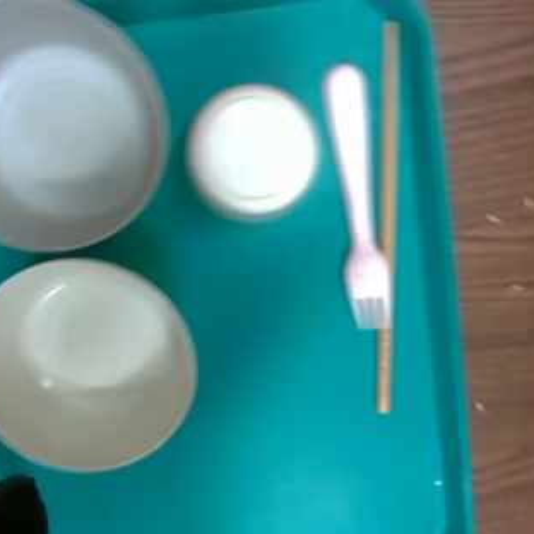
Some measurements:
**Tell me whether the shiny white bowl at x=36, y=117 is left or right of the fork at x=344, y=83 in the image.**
Left

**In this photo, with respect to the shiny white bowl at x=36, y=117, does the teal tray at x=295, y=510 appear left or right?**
Right

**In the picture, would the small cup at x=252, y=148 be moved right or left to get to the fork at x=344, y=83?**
Right

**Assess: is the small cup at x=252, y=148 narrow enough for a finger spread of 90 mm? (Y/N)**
Y

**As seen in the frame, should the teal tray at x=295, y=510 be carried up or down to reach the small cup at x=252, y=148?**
Up

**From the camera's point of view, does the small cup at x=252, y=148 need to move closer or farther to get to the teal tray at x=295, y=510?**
Farther

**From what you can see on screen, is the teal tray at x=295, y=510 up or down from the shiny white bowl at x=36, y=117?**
Down

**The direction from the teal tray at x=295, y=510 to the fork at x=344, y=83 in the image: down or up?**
Up

